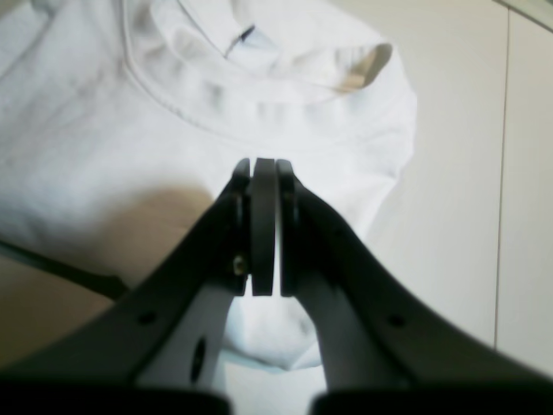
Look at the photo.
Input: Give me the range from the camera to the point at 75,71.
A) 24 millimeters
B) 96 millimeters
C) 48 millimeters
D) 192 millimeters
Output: D
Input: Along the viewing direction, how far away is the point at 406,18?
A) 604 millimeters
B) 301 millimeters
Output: B
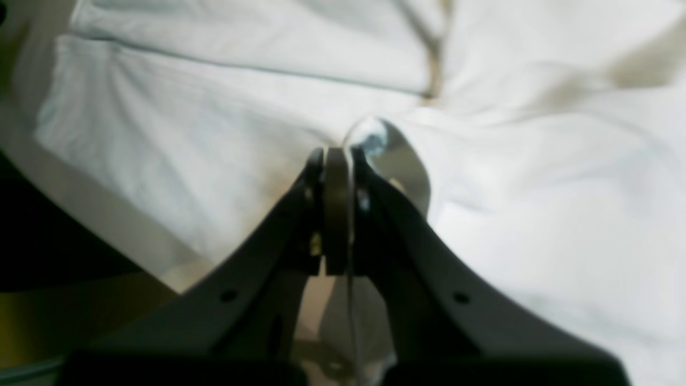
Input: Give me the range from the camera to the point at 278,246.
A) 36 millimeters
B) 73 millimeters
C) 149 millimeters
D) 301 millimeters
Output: B
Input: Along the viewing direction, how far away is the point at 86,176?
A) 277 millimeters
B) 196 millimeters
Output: A
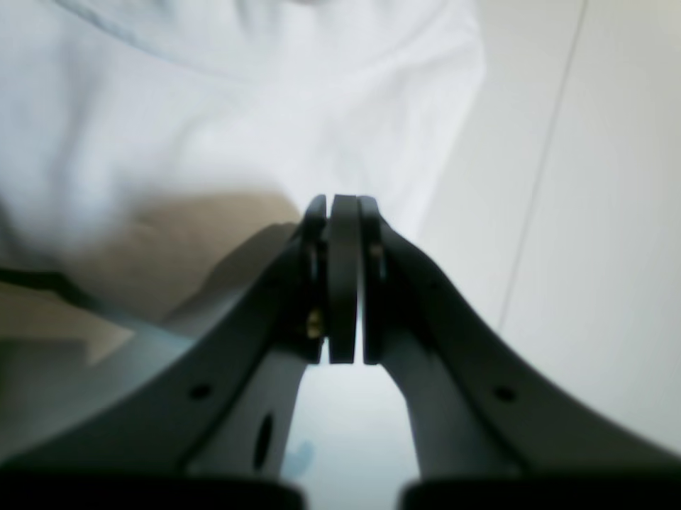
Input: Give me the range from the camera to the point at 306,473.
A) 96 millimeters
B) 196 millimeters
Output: B
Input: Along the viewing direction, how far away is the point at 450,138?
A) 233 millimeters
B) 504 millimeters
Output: A
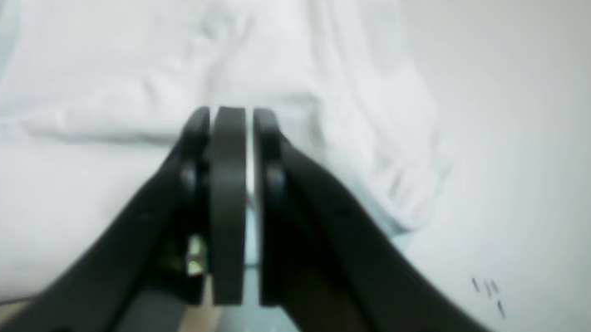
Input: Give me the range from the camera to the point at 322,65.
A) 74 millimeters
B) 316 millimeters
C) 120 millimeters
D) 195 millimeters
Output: D
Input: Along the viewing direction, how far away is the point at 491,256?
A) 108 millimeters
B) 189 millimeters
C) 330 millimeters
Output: B
